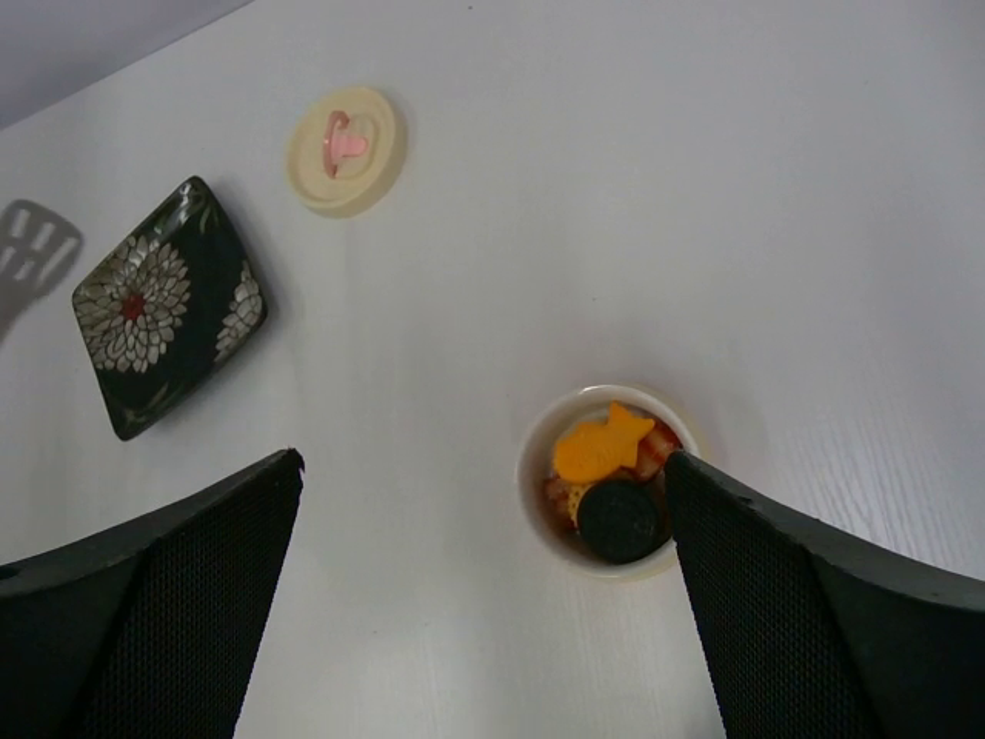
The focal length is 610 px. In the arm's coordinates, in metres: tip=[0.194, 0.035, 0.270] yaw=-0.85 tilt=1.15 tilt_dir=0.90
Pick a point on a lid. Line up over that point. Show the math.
Lid: pixel (347, 147)
Going straight down, the gripper lands at: (619, 496)
Error right in the picture ≈ -0.222 m
Error up in the picture ≈ 0.295 m
Picture right, in the arm's axes = (cos(yaw), sin(yaw)) = (cos(-0.85), sin(-0.85)) = (0.660, -0.751)
Picture up, in the arm's axes = (-sin(yaw), cos(yaw)) = (0.751, 0.660)
Move = error right × picture right + error up × picture up = -0.222 × (0.660, -0.751) + 0.295 × (0.751, 0.660) = (0.075, 0.361) m
Goal = tip + move = (0.194, 0.035) + (0.075, 0.361) = (0.269, 0.396) m
Length of the move = √(0.075² + 0.361²) = 0.369 m
Lined up already (within 0.02 m)? 0.369 ≥ 0.02, so no
